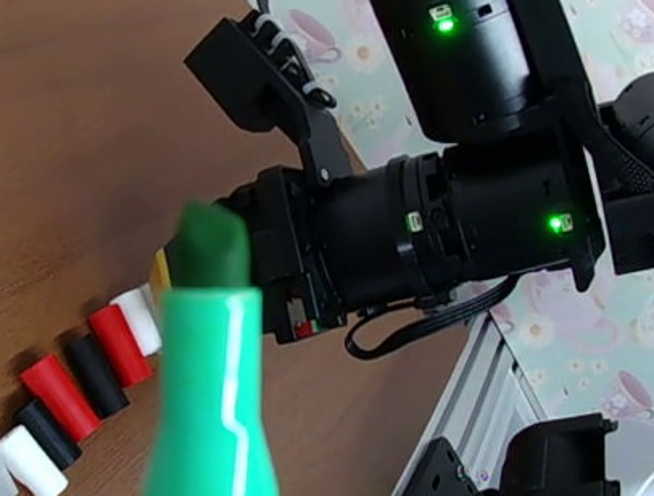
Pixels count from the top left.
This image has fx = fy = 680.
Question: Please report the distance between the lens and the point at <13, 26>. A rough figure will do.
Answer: Depth: 14 inches.

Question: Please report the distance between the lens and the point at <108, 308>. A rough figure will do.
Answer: Depth: 12 inches.

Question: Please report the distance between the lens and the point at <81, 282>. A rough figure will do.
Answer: Depth: 12 inches.

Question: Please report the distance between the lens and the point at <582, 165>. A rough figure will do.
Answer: Depth: 10 inches.

